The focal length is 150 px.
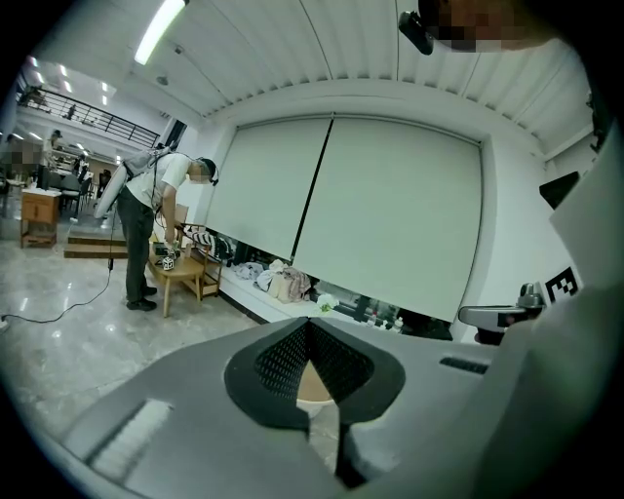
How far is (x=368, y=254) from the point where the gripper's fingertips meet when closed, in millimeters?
1317

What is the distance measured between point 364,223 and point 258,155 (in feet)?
5.689

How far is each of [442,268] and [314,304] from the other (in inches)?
51.44

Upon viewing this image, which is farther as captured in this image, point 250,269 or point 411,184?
point 250,269

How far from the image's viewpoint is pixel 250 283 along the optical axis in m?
1.577

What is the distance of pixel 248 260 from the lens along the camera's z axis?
6.917ft

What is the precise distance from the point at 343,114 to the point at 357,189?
1041 mm

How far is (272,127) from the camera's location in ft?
5.900

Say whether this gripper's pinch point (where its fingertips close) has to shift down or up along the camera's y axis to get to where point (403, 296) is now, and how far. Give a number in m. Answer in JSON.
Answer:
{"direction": "down", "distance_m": 0.406}

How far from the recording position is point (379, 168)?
50.92 inches

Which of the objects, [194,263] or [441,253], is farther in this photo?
[194,263]

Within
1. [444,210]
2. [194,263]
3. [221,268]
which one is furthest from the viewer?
[221,268]

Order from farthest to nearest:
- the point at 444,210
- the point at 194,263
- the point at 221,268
1. the point at 221,268
2. the point at 194,263
3. the point at 444,210

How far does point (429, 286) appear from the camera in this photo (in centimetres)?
110.2

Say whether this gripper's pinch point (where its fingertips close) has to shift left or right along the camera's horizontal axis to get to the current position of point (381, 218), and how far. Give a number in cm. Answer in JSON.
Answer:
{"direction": "right", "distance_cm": 65.4}

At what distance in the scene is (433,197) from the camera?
110.9 centimetres

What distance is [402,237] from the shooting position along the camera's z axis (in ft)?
3.978

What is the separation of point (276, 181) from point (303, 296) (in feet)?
4.609

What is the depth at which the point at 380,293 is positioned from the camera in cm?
125.9

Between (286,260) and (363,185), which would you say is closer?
(363,185)

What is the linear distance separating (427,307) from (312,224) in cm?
139.6

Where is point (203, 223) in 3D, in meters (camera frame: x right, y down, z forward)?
(-1.835, -0.398, 2.171)

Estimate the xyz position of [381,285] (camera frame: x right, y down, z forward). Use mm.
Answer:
(656, 354, 1260)

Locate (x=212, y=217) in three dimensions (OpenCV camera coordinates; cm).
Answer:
(-162.0, -47.9, 212.8)

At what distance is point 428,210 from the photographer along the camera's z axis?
1128mm

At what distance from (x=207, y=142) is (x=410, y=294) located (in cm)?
383.1

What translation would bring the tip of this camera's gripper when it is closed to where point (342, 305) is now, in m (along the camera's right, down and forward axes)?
(0.342, 0.593, 1.422)
